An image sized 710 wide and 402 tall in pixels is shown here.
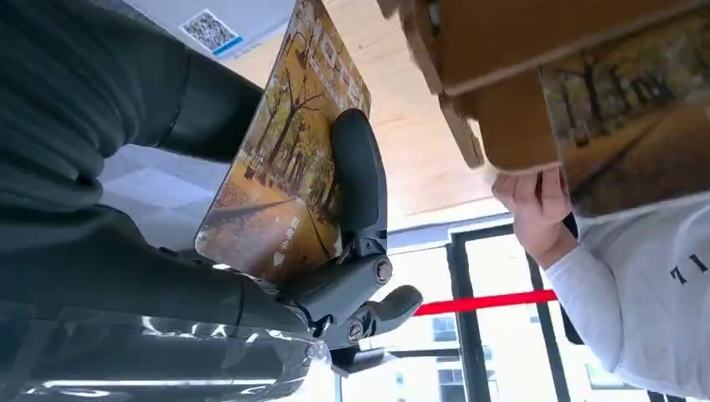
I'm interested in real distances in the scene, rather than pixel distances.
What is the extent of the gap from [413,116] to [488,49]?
0.231m

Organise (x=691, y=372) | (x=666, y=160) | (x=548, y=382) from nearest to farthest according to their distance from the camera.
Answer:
(x=666, y=160)
(x=691, y=372)
(x=548, y=382)

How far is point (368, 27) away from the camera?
22.4 centimetres

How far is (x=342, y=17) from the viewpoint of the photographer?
21.4cm

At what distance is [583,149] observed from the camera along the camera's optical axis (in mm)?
83

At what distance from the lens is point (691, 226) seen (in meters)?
0.650

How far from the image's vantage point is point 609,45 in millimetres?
92

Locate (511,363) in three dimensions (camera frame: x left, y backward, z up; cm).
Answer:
(-137.8, -318.5, -141.1)

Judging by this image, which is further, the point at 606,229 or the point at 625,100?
the point at 606,229

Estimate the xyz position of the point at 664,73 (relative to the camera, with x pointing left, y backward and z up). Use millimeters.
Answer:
(-69, -80, 29)

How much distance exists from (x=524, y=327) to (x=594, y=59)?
3655 millimetres

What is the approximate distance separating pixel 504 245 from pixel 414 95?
11.758 ft

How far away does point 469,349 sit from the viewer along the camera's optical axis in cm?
329.2

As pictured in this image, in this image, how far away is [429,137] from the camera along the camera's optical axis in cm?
37.2

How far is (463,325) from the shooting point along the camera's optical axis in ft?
11.060

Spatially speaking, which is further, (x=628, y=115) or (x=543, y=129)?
(x=543, y=129)

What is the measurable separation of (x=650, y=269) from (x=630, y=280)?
39mm
